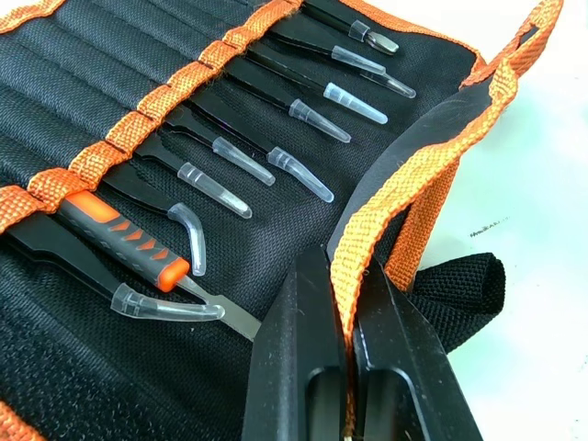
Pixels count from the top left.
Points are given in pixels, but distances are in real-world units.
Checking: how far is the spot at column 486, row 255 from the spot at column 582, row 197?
83mm

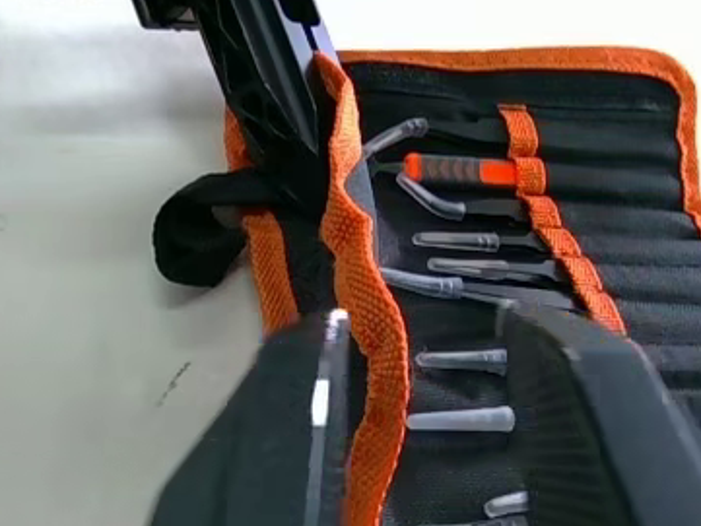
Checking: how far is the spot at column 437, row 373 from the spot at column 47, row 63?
147mm

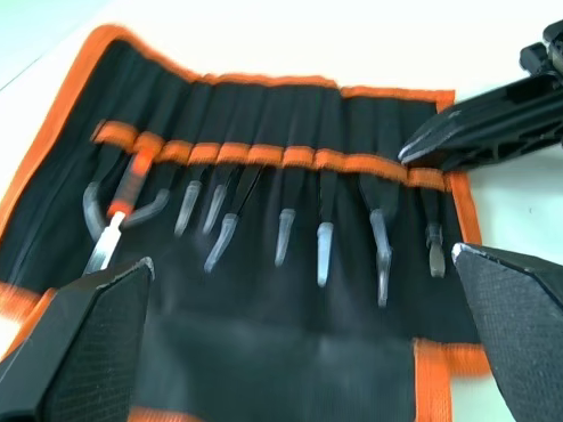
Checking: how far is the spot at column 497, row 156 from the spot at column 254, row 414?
151mm

